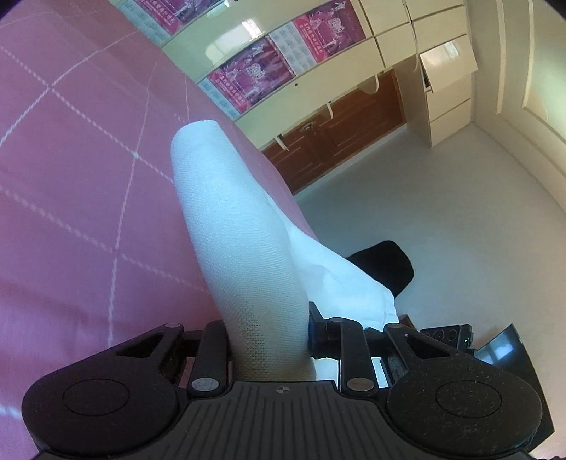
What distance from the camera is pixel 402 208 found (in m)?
2.53

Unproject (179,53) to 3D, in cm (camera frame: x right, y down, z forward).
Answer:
(-58.6, -108.3, 112.5)

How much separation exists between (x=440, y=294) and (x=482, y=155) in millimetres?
1701

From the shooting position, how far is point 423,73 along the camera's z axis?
1.73 m

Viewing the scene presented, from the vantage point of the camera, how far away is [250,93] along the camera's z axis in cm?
152.1

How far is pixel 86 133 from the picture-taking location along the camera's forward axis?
9.49 inches

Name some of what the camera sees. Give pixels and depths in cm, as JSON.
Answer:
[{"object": "white pants", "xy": [244, 248], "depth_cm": 10.9}, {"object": "pink bedspread", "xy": [78, 198], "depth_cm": 20.4}]

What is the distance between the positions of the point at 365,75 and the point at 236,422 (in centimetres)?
214.2

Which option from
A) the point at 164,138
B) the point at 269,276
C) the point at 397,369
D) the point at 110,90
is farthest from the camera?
the point at 164,138

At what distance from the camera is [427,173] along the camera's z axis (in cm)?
252.0

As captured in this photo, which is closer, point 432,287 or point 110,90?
point 110,90

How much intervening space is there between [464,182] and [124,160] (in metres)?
2.99

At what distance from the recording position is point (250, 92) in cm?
150.9

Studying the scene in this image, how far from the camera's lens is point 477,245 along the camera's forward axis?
208.1 cm

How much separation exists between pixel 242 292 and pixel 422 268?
2547mm

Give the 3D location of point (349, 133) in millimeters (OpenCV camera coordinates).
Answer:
(700, -1182, 2594)

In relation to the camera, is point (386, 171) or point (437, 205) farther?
point (386, 171)

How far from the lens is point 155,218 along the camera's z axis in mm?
307
